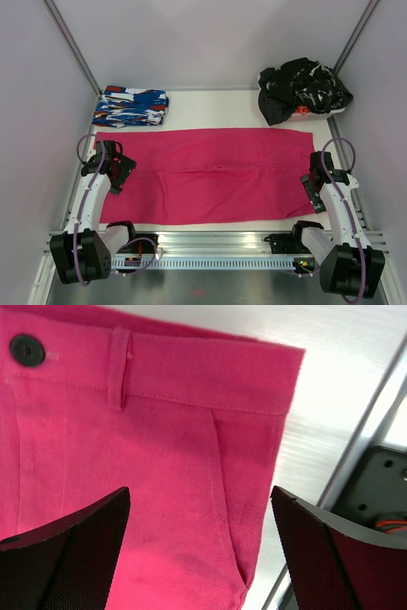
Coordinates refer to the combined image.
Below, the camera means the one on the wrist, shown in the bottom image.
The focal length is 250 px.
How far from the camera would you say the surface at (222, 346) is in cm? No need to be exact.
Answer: 16 cm
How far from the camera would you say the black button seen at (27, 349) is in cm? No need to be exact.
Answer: 17 cm
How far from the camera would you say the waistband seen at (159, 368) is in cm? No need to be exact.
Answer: 17 cm
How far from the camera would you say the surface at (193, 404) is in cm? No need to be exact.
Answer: 18 cm
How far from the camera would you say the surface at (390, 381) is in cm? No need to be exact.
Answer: 17 cm
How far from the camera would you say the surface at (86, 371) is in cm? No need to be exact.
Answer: 17 cm
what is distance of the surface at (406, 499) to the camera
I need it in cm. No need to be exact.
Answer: 20 cm
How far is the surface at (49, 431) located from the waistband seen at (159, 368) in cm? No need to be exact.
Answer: 10 cm
